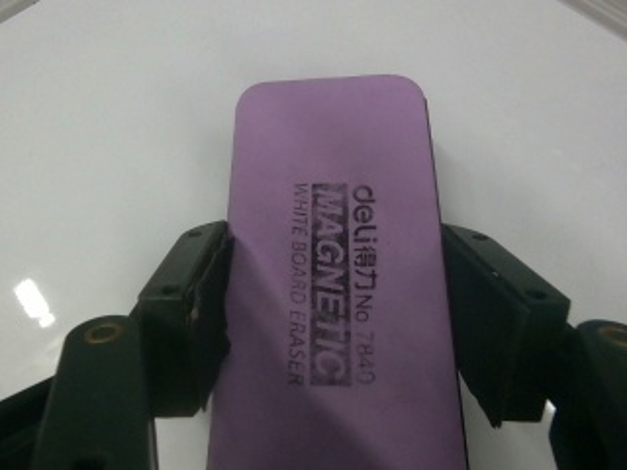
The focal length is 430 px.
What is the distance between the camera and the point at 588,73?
154 mm

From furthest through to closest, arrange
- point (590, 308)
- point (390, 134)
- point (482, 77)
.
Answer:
1. point (482, 77)
2. point (590, 308)
3. point (390, 134)

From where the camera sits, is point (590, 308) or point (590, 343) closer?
point (590, 343)

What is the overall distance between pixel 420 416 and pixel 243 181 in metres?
0.057

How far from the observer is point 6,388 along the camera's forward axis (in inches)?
4.47

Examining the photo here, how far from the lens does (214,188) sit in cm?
13.6

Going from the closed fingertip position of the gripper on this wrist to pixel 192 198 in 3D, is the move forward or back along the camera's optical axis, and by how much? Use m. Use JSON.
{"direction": "forward", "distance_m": 0.022}

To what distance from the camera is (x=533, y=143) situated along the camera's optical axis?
14.3 cm

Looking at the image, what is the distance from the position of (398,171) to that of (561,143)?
0.084 meters

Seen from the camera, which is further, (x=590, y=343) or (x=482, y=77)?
(x=482, y=77)

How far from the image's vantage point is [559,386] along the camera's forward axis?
6.8 centimetres

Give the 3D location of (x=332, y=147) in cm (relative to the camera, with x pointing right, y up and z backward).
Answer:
(0.4, 1.9, -9.3)

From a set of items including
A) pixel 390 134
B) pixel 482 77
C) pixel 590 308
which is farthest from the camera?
pixel 482 77

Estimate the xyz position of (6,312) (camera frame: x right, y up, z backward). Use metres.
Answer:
(-0.092, -0.023, -0.121)

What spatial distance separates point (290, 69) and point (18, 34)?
0.110 metres

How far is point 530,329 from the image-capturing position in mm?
66

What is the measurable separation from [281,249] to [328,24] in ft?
0.372

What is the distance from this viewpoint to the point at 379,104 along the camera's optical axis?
9.6 cm

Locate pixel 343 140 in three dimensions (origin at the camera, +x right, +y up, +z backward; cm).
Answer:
(0.6, 2.1, -9.3)

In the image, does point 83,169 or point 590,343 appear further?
point 83,169

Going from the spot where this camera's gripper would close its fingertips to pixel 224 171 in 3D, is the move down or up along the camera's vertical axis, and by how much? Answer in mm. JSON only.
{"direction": "up", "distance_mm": 27}

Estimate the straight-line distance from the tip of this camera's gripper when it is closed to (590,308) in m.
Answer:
0.078

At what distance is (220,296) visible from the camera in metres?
0.080

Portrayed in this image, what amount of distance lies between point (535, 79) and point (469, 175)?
48mm

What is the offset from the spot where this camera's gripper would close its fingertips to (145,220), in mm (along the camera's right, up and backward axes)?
(-55, 11, -19)

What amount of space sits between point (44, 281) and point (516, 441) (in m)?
0.139

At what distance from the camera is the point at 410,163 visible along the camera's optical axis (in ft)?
0.298
